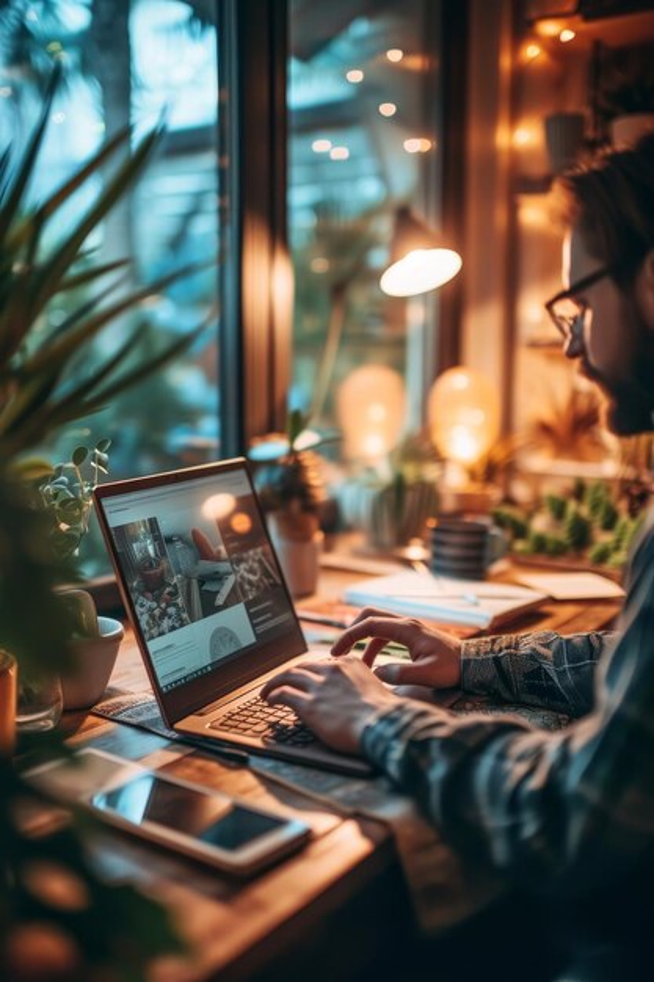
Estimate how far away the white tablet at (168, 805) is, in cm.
90.8
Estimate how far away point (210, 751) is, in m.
1.087
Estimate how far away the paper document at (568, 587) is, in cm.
189.0
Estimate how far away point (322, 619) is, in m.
1.628
